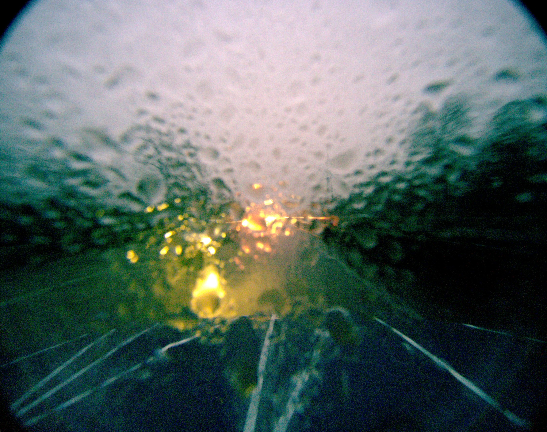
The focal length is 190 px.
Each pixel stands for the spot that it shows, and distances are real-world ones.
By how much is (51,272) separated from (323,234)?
13.0 metres

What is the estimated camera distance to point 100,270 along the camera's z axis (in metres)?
6.68

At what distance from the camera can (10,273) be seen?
675 cm

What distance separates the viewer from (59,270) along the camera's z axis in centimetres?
686

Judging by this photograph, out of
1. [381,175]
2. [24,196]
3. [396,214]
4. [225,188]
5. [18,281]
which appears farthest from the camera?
[225,188]

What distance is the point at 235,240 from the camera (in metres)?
13.1

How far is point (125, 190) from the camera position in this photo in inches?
1708

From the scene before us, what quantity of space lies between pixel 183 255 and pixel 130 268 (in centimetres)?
175

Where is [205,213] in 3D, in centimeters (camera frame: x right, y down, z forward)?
(-2540, -183, 7104)

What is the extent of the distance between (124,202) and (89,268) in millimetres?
44462

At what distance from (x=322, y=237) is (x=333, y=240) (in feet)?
7.07

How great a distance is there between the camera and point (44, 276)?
621 cm

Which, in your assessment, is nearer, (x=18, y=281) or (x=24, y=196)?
(x=18, y=281)

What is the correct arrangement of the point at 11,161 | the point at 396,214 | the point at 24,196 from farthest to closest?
1. the point at 396,214
2. the point at 24,196
3. the point at 11,161

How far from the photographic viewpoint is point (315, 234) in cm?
1463

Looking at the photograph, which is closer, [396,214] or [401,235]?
[401,235]

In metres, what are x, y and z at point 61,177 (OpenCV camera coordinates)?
(-42.19, -7.98, 38.01)

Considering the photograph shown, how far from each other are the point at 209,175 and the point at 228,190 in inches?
1350

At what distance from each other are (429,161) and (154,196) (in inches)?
2162

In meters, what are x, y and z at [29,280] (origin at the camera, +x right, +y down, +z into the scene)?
(-7.36, 1.87, 5.76)

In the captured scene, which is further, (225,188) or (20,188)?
(225,188)

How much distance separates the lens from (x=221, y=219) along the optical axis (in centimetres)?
7783

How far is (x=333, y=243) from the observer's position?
9.81 metres
